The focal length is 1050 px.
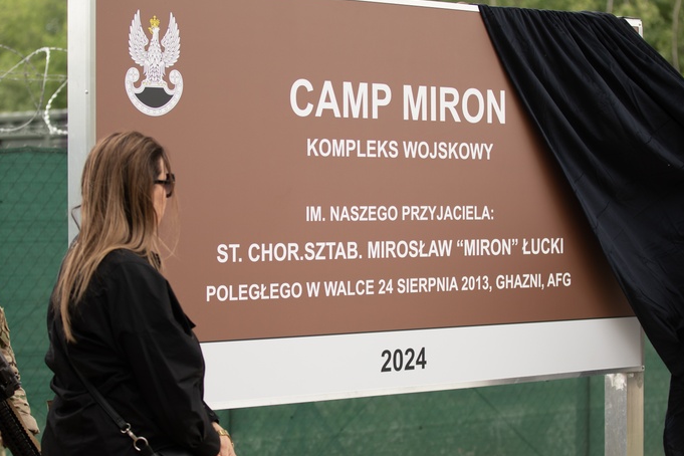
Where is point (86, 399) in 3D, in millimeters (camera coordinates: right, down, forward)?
(-655, 440, 2710)

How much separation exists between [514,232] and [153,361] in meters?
1.82

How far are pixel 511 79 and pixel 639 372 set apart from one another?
4.39ft

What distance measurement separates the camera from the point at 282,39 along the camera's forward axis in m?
3.57

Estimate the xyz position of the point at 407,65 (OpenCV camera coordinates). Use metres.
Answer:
(0.24, -0.59, 3.83)

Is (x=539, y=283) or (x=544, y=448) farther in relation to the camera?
(x=544, y=448)

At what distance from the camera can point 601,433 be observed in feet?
22.8

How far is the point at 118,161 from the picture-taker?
2776mm

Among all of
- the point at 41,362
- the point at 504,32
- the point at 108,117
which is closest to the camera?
the point at 108,117

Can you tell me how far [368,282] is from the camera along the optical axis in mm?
3715

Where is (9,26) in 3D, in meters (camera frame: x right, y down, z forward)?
(-15.94, -9.66, 50.77)

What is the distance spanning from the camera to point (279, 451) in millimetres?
5952

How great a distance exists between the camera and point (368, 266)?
3.71m

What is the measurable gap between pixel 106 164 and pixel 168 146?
565mm

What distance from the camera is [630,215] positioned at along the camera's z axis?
4.20 meters

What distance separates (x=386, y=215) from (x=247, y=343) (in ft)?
2.26

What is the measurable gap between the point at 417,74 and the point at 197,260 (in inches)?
43.0

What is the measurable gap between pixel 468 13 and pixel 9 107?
4709 centimetres

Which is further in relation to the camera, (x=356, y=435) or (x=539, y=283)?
(x=356, y=435)

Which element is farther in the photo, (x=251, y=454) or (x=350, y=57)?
(x=251, y=454)

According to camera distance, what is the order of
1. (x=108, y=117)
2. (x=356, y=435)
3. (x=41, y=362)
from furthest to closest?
(x=356, y=435), (x=41, y=362), (x=108, y=117)

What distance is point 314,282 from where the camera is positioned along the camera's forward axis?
143 inches

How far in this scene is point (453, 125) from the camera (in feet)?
12.8
